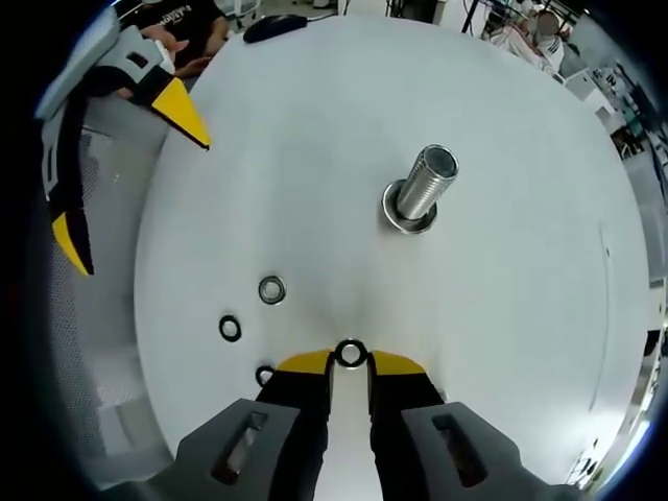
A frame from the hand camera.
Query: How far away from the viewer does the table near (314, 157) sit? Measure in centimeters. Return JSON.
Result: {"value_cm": 15.1}
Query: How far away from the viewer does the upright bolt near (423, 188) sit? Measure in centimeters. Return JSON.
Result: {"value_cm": 8.8}
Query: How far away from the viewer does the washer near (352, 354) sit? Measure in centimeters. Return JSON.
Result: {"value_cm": 12.1}
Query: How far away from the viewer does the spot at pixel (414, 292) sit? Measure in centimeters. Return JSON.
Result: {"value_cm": 13.2}
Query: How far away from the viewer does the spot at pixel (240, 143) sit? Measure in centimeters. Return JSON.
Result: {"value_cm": 15.7}
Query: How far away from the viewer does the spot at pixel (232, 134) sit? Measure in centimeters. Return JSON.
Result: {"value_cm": 15.9}
